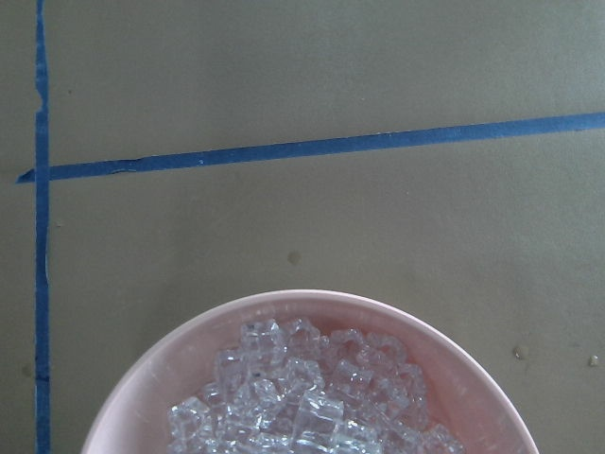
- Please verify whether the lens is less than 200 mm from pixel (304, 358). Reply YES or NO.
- NO
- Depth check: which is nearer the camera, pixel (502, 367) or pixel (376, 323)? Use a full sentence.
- Between pixel (502, 367) and pixel (376, 323), the one closer to the camera is pixel (376, 323).
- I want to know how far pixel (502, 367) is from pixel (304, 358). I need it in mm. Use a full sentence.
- Pixel (502, 367) and pixel (304, 358) are 129 mm apart.
